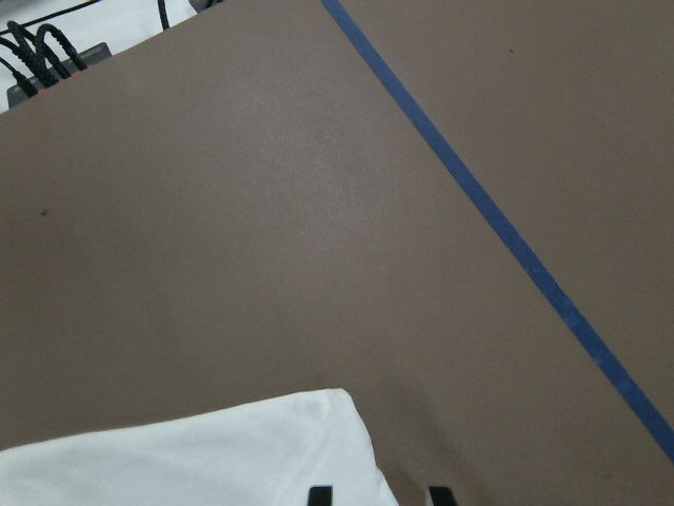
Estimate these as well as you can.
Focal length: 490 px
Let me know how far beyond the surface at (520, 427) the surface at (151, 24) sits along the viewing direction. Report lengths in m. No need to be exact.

Something like 0.15m.

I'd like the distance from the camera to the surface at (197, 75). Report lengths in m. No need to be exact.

It's roughly 0.31m from the lens.

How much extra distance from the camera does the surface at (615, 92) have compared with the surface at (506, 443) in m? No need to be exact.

0.06m behind.

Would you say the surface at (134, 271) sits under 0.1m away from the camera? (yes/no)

no

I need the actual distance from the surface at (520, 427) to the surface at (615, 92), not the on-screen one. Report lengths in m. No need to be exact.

Close to 0.20m.

